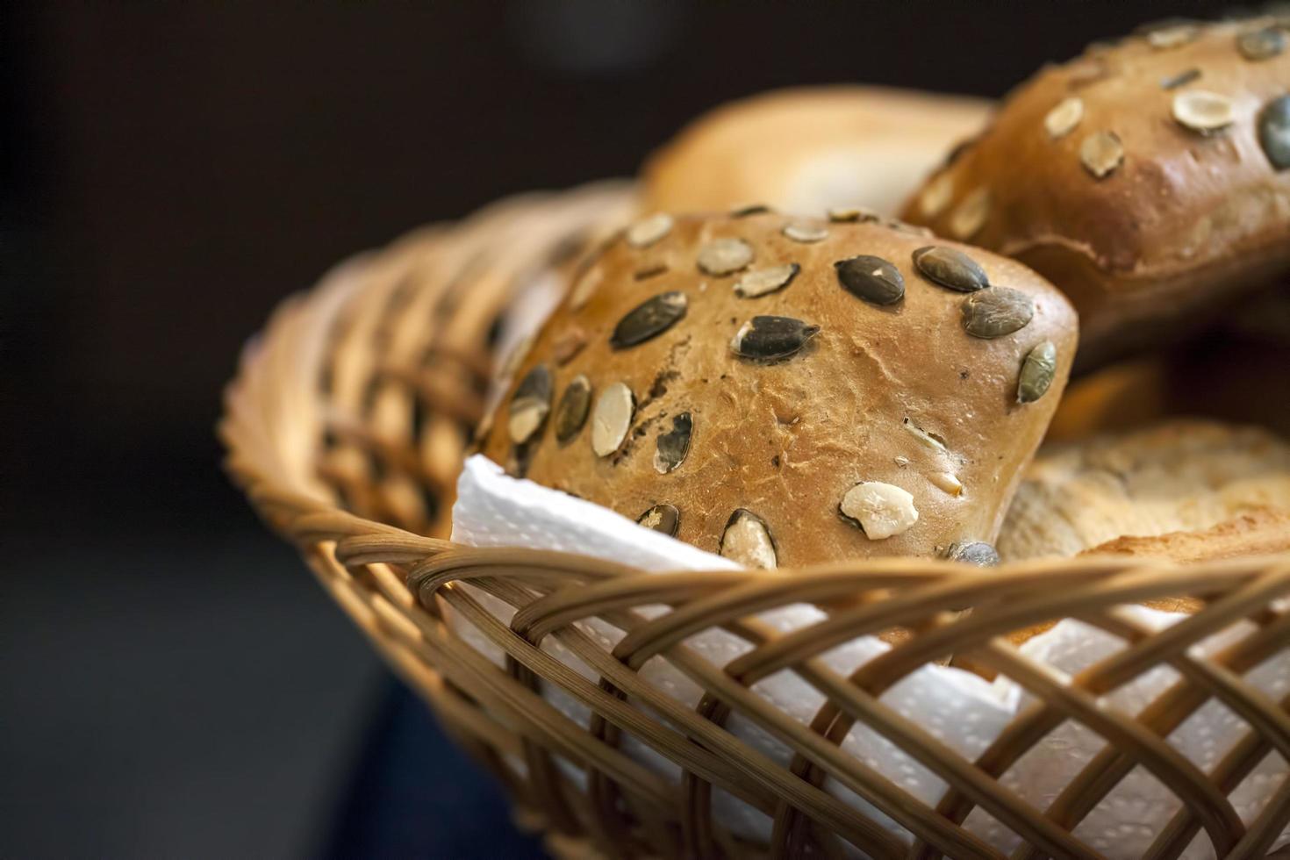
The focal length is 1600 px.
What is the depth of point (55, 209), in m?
0.54
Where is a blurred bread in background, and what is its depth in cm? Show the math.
Pixel: (812, 150)
Edge pixels: (641, 173), (985, 124)
Apparent span = sqrt((985 - 641)^2 + (173 - 124)^2) = 347 px
Physical span: about 8.3 cm
Distance = focal length * physical span / apparent span = 1600 * 8.3 / 347 = 38.3 cm
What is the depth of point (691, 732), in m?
0.20
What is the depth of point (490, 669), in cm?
21.7
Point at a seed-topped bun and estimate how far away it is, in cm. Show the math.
Pixel: (792, 386)
Edge pixels: (508, 390), (1061, 386)
Apparent span = sqrt((1061 - 508)^2 + (390 - 386)^2) = 553 px
Physical span: about 7.5 cm
Distance = focal length * physical span / apparent span = 1600 * 7.5 / 553 = 21.7 cm
